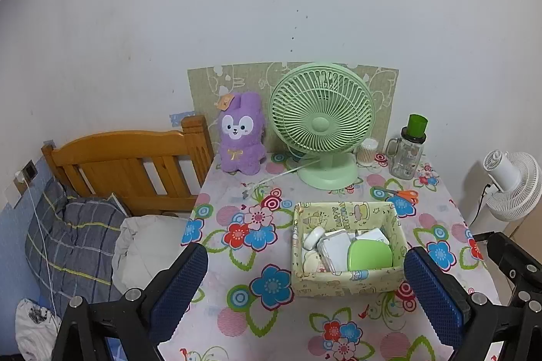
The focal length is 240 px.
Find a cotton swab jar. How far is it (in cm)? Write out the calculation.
Pixel: (368, 152)
Edge pixels: (362, 166), (369, 137)
Size in pixels = √((369 - 362)² + (166 - 137)²) = 30 px
True size ≈ 8.8 cm
Depth = focal length × true size / size in pixels = 240 × 8.8 / 30 = 70.4 cm
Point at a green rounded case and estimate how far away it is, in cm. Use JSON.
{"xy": [369, 254], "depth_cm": 39.9}
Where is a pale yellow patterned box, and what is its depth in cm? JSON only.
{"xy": [340, 283], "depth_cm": 34.8}
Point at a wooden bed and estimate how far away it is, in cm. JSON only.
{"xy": [124, 162], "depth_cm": 70.6}
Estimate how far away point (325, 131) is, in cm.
46.8
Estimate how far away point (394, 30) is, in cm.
51.8
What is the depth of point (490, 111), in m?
0.666
